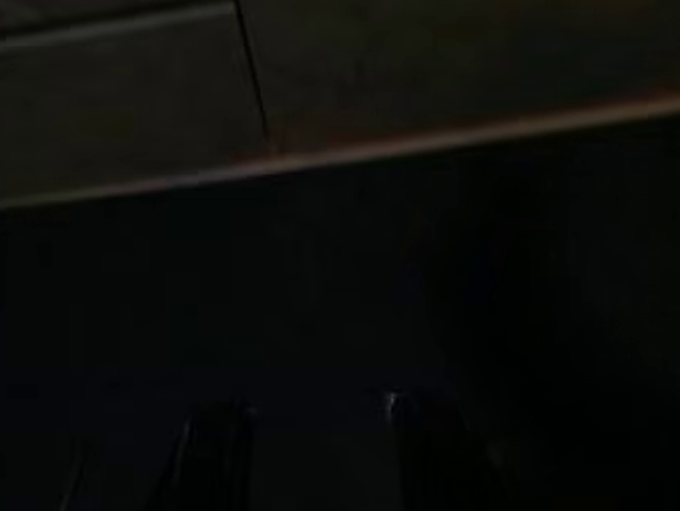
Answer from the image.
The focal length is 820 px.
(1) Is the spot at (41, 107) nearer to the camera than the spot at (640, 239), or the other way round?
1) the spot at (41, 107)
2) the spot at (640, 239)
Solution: 1)
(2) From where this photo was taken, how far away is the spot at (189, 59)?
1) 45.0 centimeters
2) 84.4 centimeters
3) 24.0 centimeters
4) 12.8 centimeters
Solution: 1)
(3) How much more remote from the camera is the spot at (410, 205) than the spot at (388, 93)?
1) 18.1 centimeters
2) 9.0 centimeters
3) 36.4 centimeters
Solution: 1)
